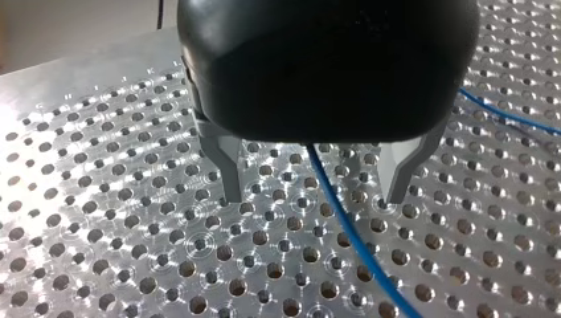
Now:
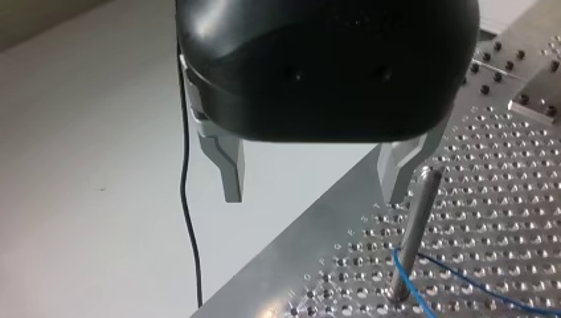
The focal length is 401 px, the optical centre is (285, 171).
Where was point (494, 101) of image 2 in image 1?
out of view
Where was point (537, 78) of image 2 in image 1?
out of view
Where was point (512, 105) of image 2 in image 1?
out of view
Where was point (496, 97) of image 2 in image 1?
out of view
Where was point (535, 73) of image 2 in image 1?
out of view
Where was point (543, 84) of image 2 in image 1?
out of view
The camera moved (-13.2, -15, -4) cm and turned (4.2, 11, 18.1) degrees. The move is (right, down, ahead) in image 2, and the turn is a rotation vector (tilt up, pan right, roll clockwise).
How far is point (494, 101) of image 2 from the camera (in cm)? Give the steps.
Same point in image 1: out of view, so can't triangulate
Depth by eye: about 46.7 cm
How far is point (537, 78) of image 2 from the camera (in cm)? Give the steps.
Same point in image 1: out of view, so can't triangulate
Depth by eye: about 47.6 cm
